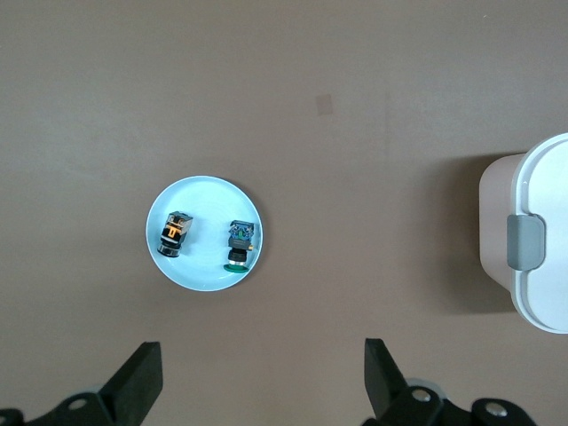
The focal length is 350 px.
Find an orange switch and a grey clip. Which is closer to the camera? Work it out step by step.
Orange switch: pixel (173, 235), depth ≈ 52.1 cm
Grey clip: pixel (525, 241), depth ≈ 38.4 cm
Compare the depths: 38.4 < 52.1
Answer: grey clip
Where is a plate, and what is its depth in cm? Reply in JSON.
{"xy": [204, 188], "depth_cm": 54.4}
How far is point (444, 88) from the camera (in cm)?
51.3
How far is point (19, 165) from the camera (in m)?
0.553
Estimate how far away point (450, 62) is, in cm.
50.8
